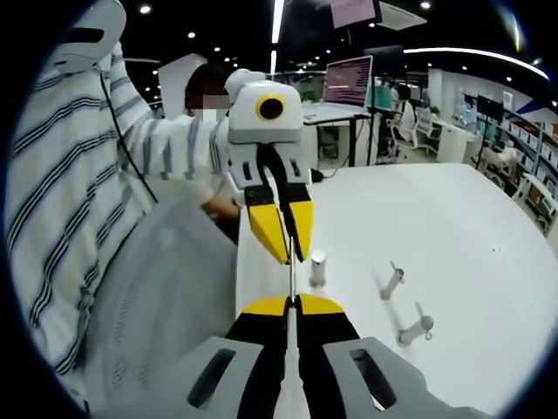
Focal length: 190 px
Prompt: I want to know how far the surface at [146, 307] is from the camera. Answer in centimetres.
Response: 15.6cm or so.

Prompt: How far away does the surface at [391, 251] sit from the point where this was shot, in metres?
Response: 0.302m.

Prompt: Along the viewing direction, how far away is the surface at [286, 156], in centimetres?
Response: About 18.1cm.

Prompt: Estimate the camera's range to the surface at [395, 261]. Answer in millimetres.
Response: Approximately 284mm.

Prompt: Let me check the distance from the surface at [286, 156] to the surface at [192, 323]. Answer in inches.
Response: approx 9.8in

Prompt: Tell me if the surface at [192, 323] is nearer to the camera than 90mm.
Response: No

